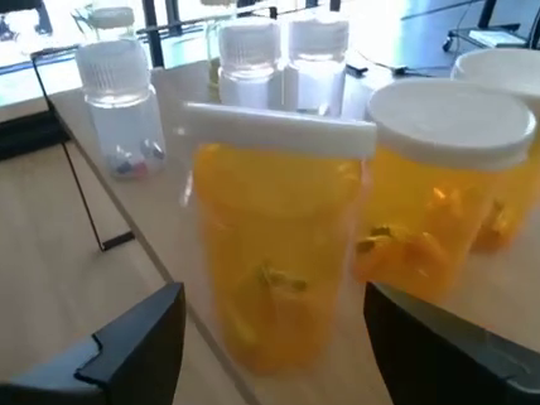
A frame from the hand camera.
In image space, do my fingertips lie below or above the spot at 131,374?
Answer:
above
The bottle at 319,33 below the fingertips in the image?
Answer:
no
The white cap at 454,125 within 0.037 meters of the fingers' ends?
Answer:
no
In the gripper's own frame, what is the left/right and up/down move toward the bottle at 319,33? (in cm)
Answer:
right 2.9 and up 7.5
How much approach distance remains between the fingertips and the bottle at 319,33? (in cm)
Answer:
13.5
